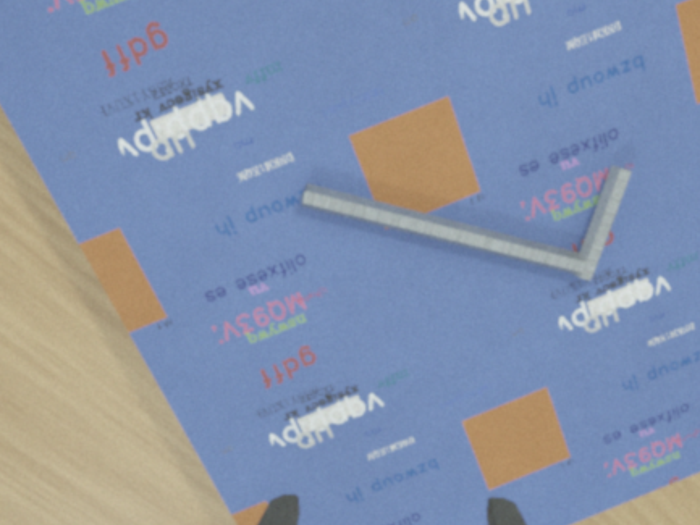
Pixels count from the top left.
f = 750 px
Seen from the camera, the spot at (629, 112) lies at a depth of 189 millimeters.
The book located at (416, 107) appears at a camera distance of 185 millimeters.
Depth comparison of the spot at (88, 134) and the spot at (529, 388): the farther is the spot at (529, 388).
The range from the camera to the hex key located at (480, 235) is 190 millimeters.
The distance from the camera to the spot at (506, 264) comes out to 198 millimeters.
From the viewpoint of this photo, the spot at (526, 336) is 205 millimeters away.
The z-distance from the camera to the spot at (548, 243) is 198 millimeters.
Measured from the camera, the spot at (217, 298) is 195 millimeters away.
